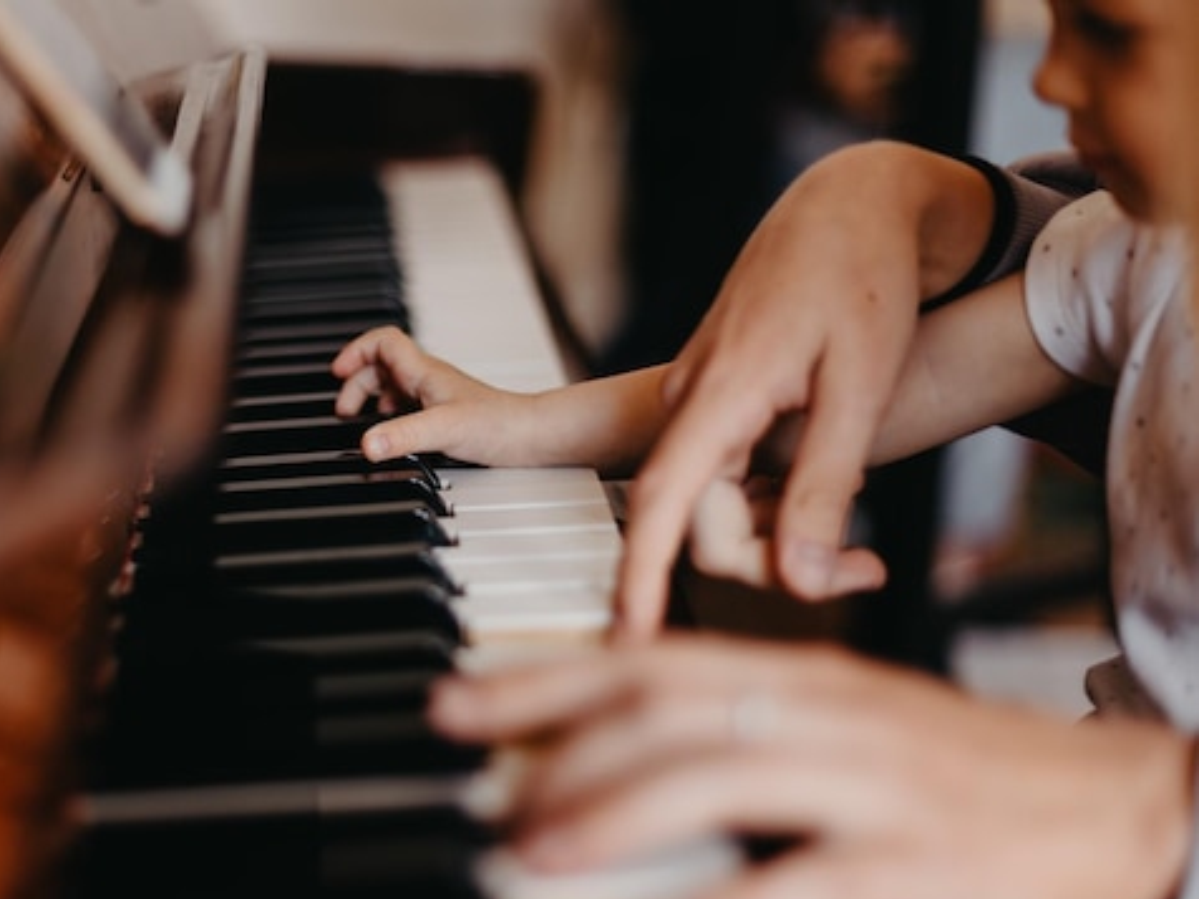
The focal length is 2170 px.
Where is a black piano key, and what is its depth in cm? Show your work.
Pixel: (336, 567)
Endpoints: (215, 567), (444, 567)
Size in pixels = 444 - 215 = 229 px
True size ≈ 9.0 cm
Distance = focal length · true size / size in pixels = 2170 · 9.0 / 229 = 85.3 cm
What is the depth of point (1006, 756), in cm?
68.3
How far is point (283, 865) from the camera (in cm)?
71.4
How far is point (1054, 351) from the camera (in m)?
0.969
